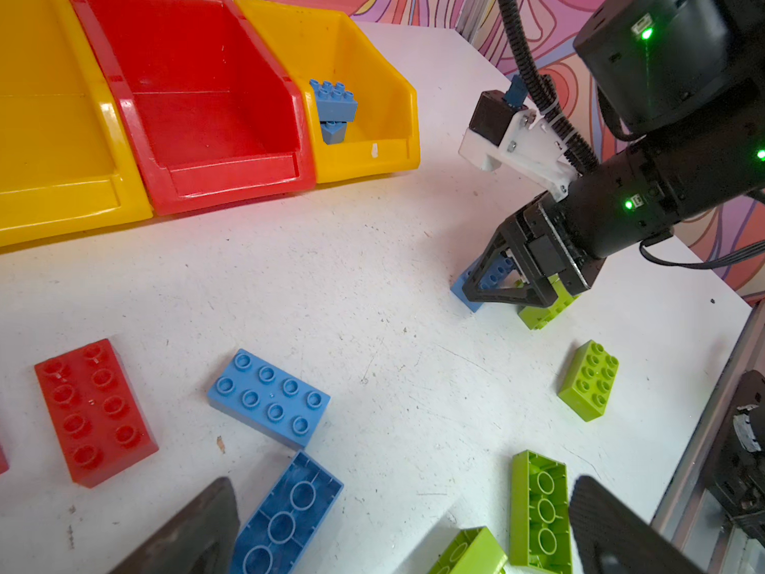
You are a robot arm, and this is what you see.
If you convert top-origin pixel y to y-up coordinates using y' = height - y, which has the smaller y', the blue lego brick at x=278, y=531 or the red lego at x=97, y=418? The blue lego brick
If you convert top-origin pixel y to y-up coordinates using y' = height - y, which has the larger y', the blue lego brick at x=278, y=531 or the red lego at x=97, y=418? The red lego
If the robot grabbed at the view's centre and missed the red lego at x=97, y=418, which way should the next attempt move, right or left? Left
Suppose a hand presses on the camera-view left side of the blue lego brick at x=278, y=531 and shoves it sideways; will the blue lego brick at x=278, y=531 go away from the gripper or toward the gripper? Toward the gripper
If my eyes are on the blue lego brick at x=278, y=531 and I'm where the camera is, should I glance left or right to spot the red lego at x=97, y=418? Left
